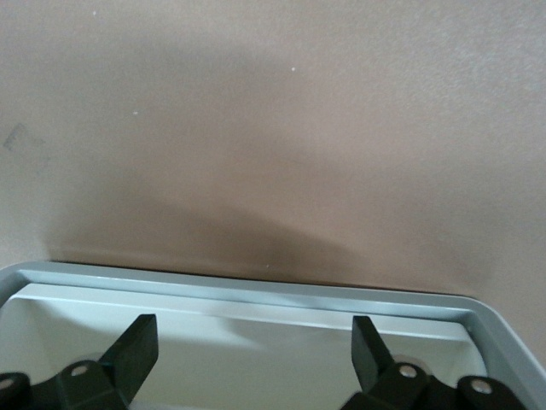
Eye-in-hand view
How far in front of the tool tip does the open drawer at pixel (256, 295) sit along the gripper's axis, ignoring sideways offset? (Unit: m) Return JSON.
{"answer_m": 0.019}
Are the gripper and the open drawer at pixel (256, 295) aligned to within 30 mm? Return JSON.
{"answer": true}
